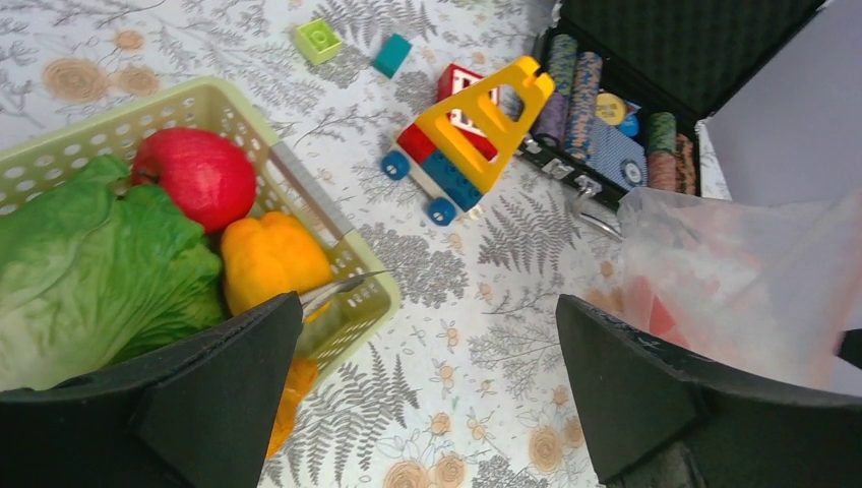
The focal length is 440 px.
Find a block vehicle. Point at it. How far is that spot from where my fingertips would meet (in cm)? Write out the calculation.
Where the fingertips would meet: pixel (426, 303), depth ≈ 14.9 cm
Block vehicle: pixel (435, 155), depth ≈ 40.8 cm
Ahead = object depth − fingertip depth = 40.8 − 14.9 = 25.9 cm
Right of the fingertips ≈ 0.4 cm
Down from the fingertips ≈ -10.6 cm
Straight-line distance = √(ahead² + right² + down²) = √(25.9² + 0.4² + (-10.6)²) = 28.0 cm
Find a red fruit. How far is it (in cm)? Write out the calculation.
Location: (189, 160)
Opposite edges: (177, 204), (221, 137)
Size in the image = √((221 − 177)² + (204 − 137)²) = 80 px
Real size ≈ 5.4 cm
Depth = focal length × real size / size in the image = 440 × 5.4 / 80 = 29.7 cm
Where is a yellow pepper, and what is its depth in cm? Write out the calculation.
Location: (276, 263)
Opposite edges: (225, 271), (316, 241)
Size in the image = √((316 − 225)² + (271 − 241)²) = 96 px
Real size ≈ 6.2 cm
Depth = focal length × real size / size in the image = 440 × 6.2 / 96 = 28.4 cm
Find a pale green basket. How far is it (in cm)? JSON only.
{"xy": [204, 104], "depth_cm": 30.8}
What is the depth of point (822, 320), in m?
0.275
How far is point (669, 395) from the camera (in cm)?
7.9
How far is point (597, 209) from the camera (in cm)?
55.3
